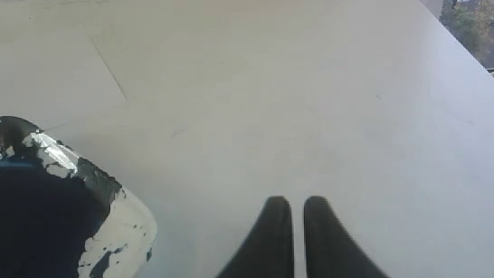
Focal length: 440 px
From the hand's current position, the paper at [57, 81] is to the left.
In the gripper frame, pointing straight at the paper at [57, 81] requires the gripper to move down.
